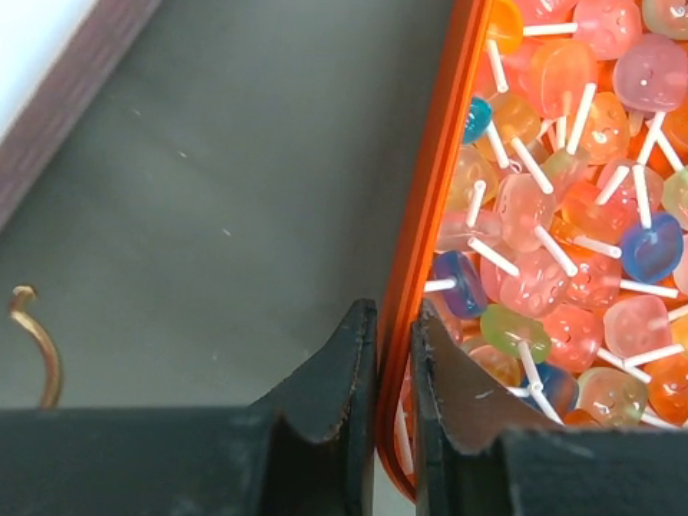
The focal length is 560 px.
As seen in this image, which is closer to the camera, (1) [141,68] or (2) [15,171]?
(2) [15,171]

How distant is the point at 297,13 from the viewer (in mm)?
178

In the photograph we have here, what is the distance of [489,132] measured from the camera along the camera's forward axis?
0.164 metres

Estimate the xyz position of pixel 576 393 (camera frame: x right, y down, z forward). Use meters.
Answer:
(0.072, 0.042, 0.169)

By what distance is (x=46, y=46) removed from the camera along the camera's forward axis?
0.076 meters

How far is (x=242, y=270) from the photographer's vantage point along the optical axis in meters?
0.181

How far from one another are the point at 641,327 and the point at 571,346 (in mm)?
24

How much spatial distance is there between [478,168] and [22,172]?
12.4 cm

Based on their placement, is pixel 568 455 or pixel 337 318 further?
pixel 337 318

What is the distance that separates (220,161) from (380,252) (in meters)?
0.059

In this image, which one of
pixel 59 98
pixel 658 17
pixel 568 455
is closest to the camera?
pixel 568 455

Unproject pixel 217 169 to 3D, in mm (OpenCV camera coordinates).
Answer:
(-40, -28, 180)

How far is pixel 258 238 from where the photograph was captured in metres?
0.181

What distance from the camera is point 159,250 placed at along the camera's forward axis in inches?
7.11

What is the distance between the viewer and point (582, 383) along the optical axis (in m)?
0.170

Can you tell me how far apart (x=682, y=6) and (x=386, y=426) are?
0.156 meters

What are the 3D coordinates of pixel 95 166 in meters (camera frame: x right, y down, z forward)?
(-0.077, -0.028, 0.179)

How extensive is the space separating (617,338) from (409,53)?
11.3 centimetres

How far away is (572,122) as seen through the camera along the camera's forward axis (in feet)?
0.543

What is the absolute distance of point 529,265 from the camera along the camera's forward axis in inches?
6.57

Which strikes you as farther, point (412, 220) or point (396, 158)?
point (396, 158)

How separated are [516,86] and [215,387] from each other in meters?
0.134

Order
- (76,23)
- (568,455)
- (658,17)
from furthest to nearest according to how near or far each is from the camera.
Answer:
1. (658,17)
2. (76,23)
3. (568,455)
